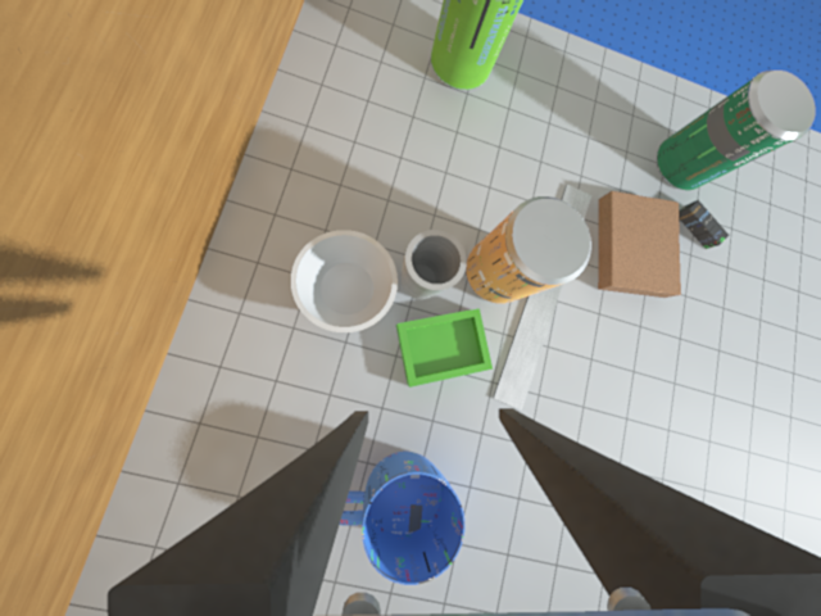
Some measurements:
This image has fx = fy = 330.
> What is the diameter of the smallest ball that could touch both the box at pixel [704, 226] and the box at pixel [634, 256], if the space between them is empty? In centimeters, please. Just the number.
1.8
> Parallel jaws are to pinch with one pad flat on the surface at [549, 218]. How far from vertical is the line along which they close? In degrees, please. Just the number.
0
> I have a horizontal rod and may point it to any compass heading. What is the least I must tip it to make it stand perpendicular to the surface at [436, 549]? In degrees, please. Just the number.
1
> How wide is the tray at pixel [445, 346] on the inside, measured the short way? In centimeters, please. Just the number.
4.8
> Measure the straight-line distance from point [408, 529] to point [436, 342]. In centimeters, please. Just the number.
18.2
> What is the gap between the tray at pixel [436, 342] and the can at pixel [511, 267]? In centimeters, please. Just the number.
1.5
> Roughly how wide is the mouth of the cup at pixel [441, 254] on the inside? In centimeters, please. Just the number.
4.3
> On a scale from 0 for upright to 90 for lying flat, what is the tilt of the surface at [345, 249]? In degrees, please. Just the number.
24
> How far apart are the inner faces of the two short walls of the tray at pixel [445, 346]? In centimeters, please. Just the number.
7.2
